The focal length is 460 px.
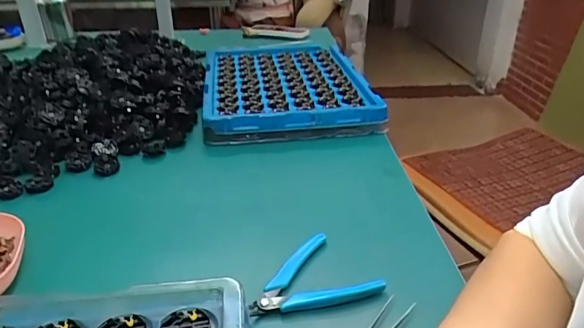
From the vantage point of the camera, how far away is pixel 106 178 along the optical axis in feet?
1.92

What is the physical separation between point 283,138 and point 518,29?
2.41 m

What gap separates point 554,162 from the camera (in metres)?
1.11

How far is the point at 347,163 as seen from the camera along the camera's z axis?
2.191ft

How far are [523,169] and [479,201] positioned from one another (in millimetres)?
199

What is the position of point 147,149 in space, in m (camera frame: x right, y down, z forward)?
(-0.198, -0.019, 0.626)

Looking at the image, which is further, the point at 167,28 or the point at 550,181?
the point at 167,28

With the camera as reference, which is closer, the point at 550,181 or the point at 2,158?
the point at 2,158

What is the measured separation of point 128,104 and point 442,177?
0.72 metres

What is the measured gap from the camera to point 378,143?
0.67 meters

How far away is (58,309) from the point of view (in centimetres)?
29.3

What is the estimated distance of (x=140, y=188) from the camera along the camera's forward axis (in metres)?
0.60

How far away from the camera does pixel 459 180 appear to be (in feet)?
3.49

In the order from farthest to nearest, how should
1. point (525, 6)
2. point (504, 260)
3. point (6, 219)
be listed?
point (525, 6) > point (6, 219) > point (504, 260)

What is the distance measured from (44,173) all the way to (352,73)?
19.74 inches

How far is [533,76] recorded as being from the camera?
8.364 feet

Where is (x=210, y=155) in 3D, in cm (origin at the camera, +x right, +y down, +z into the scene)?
(-11.2, -1.2, 63.0)

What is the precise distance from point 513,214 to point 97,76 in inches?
32.90

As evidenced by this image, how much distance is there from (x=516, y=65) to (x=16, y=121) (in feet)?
8.70

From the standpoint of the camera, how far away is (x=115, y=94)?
68.0 centimetres

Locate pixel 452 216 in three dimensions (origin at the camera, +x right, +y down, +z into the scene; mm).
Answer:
(328, 108, 931)

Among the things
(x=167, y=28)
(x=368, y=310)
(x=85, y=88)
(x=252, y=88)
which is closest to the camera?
(x=368, y=310)

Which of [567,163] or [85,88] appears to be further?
[567,163]
